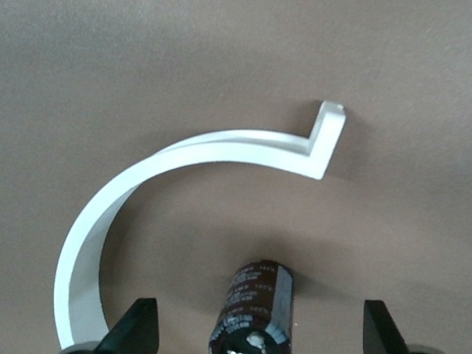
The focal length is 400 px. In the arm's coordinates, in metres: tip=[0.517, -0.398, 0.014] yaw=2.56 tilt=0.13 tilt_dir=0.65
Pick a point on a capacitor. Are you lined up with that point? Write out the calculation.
Capacitor: at (251, 336)
Spot straight below the gripper: (260, 326)
Gap right in the image: about 0.000 m
Gap up in the image: about 0.011 m (as if seen from straight overhead; perspective puts the point's pixel below the landing spot)
Image right, in the arm's axes = (cos(yaw), sin(yaw)) = (cos(2.56), sin(2.56)) = (-0.836, 0.549)
Image up, in the arm's axes = (-sin(yaw), cos(yaw)) = (-0.549, -0.836)
Move = gap right * image right + gap up * image up = 0.000 * (-0.836, 0.549) + 0.011 * (-0.549, -0.836) = (-0.006, -0.009) m
New position = tip + move = (0.517, -0.398) + (-0.006, -0.009) = (0.511, -0.407) m
Length of the move = sqrt((-0.006)^2 + (-0.009)^2) = 0.011 m
Lined up (within 0.02 m)? 0.011 < 0.02, so yes
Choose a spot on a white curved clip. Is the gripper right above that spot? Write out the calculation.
White curved clip: at (305, 157)
Spot straight below the gripper: (260, 326)
Gap right in the image: about 0.020 m
Gap up in the image: about 0.072 m
Image right, in the arm's axes = (cos(yaw), sin(yaw)) = (cos(2.56), sin(2.56)) = (-0.836, 0.549)
Image up, in the arm's axes = (-sin(yaw), cos(yaw)) = (-0.549, -0.836)
Move = gap right * image right + gap up * image up = 0.020 * (-0.836, 0.549) + 0.072 * (-0.549, -0.836) = (-0.056, -0.049) m
New position = tip + move = (0.517, -0.398) + (-0.056, -0.049) = (0.461, -0.447) m
Length of the move = sqrt((-0.056)^2 + (-0.049)^2) = 0.074 m
Lined up (within 0.02 m)? 0.074 >= 0.02, so no
